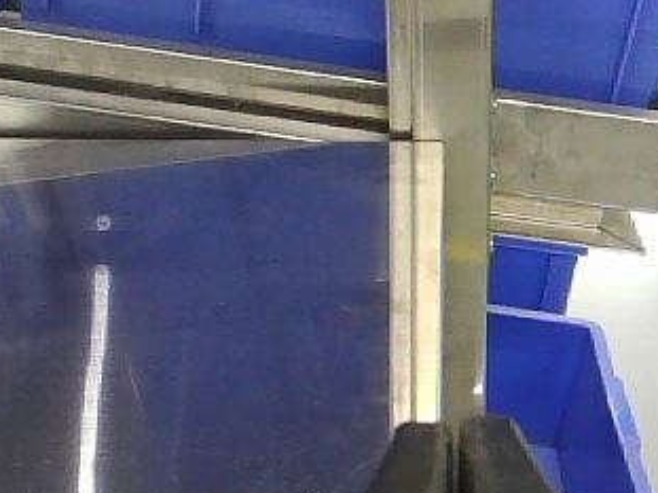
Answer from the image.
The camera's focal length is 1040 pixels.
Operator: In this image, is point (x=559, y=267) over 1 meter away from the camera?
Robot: Yes.
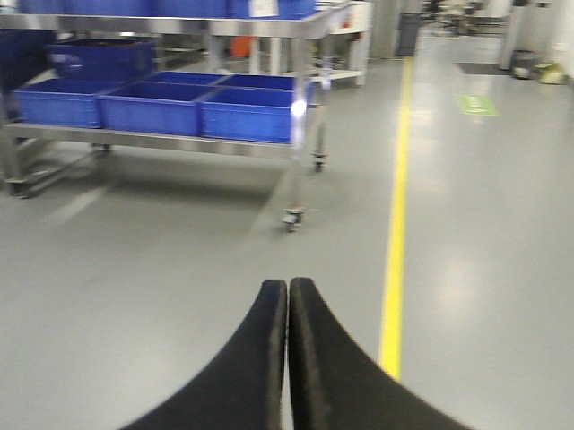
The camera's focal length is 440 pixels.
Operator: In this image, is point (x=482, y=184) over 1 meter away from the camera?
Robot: Yes.
